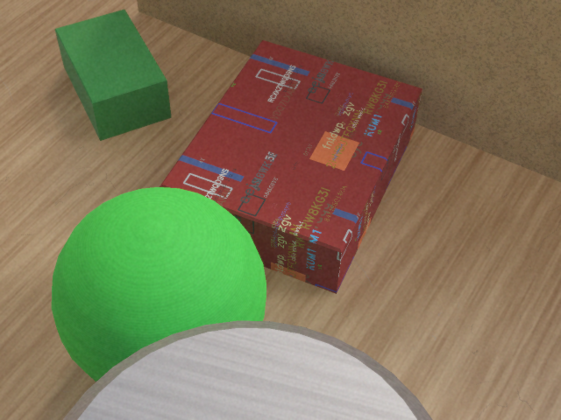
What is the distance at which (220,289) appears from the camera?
232 mm

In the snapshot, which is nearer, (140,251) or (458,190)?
(140,251)

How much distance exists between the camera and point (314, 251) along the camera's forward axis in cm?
28.1

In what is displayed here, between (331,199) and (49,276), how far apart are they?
102 mm

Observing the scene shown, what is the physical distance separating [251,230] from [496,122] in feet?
0.353

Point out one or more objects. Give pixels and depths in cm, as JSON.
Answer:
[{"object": "box", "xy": [301, 157], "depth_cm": 30.0}, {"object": "ball", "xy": [152, 275], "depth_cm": 22.6}]

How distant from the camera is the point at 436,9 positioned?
0.994 feet

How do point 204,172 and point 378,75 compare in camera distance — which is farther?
point 378,75

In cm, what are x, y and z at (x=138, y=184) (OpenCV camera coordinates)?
(-5.4, -1.0, 32.5)

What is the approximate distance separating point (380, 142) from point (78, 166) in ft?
0.385

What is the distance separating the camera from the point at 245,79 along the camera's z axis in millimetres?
325

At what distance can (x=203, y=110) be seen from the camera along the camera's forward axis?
0.351m

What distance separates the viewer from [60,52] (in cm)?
37.2

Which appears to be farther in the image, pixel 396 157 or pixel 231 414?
pixel 396 157

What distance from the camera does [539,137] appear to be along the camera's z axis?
0.319 metres

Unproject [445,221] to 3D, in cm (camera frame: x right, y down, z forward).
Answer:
(6.1, 0.4, 31.6)

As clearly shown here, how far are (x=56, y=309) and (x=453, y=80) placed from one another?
0.171m

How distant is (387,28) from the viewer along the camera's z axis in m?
0.321
